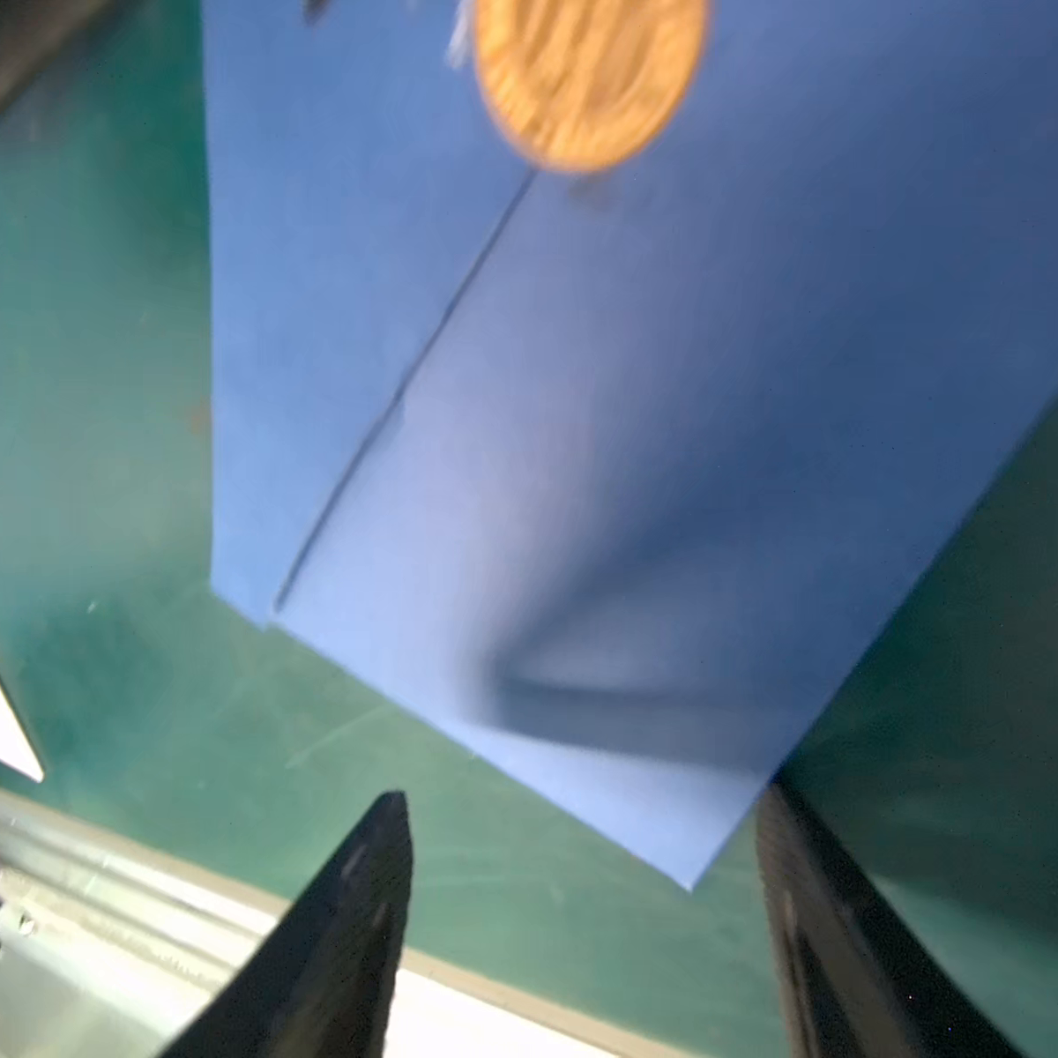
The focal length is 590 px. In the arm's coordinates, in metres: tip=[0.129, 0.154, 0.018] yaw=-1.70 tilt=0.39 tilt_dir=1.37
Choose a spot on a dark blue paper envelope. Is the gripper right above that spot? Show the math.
Dark blue paper envelope: pixel (757, 343)
Spot straight below the gripper: (598, 769)
Offset right in the picture ≈ 0.018 m
Offset up in the picture ≈ 0.072 m
Picture right, in the arm's axes = (cos(yaw), sin(yaw)) = (cos(-1.70), sin(-1.70)) = (-0.129, -0.992)
Picture up, in the arm's axes = (-sin(yaw), cos(yaw)) = (0.992, -0.129)
Move = offset right × picture right + offset up × picture up = 0.018 × (-0.129, -0.992) + 0.072 × (0.992, -0.129) = (0.069, -0.027) m
Target = tip + move = (0.129, 0.154) + (0.069, -0.027) = (0.198, 0.127) m
Length of the move = √(0.069² + (-0.027)²) = 0.074 m
Lined up (within 0.02 m)? 0.074 ≥ 0.02, so no
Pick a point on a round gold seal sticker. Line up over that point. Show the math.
Round gold seal sticker: pixel (587, 68)
Spot straight below the gripper: (598, 769)
Offset right in the picture ≈ -0.004 m
Offset up in the picture ≈ 0.097 m
Picture right, in the arm's axes = (cos(yaw), sin(yaw)) = (cos(-1.70), sin(-1.70)) = (-0.129, -0.992)
Picture up, in the arm's axes = (-sin(yaw), cos(yaw)) = (0.992, -0.129)
Move = offset right × picture right + offset up × picture up = -0.004 × (-0.129, -0.992) + 0.097 × (0.992, -0.129) = (0.097, -0.009) m
Target = tip + move = (0.129, 0.154) + (0.097, -0.009) = (0.226, 0.145) m
Length of the move = √(0.097² + (-0.009)²) = 0.097 m
Lined up before the move (within 0.02 m)? 0.097 ≥ 0.02, so no
